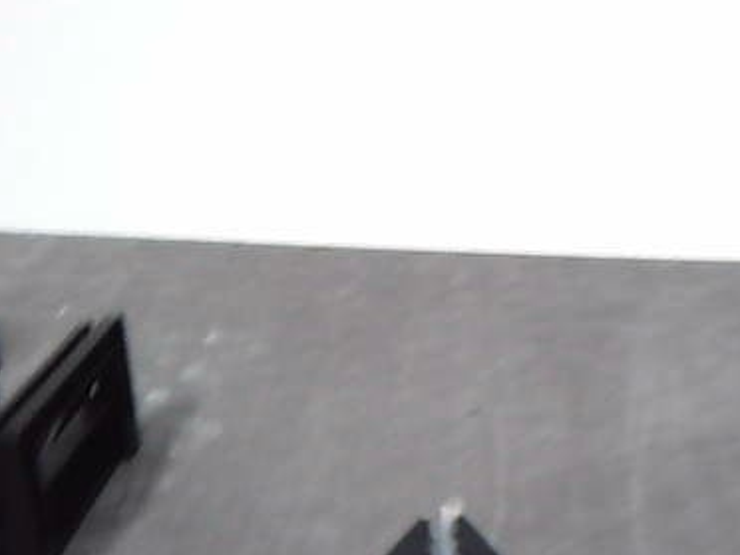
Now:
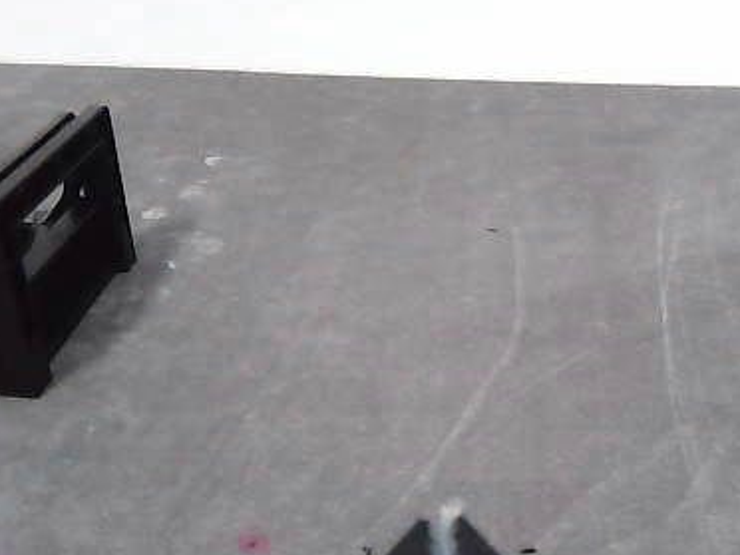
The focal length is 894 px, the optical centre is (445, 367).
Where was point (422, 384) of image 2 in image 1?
out of view
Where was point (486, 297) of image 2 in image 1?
[469, 486]
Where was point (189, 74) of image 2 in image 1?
[191, 245]
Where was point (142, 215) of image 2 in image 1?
[145, 399]
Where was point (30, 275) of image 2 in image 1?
[45, 482]
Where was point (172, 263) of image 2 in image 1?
[173, 450]
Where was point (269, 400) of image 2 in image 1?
out of view
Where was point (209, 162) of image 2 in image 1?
[209, 340]
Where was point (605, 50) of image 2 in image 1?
[579, 227]
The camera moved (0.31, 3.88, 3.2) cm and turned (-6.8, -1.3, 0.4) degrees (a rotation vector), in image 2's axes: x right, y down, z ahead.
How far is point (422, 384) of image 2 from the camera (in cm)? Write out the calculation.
Same point in image 1: out of view, so can't triangulate
Depth by eye ≈ 36.2 cm
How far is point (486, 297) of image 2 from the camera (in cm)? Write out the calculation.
Same point in image 1: (469, 486)
Lens distortion: small
Corrected for the turn = (469, 486) rotated by (6.8, 1.3, -0.4) degrees = (489, 379)
Disparity in y = 379 - 297 = 82 px
Pixels from centre = 379 - 367 = 12 px
Depth = (focal length × move down - pixels from centre × move ahead) / disparity = (894 × 3.88 - 12 × 3.2) / 82 = (3468.72 - 38.4) / 82 = 3430.32 / 82 = 41.8 cm
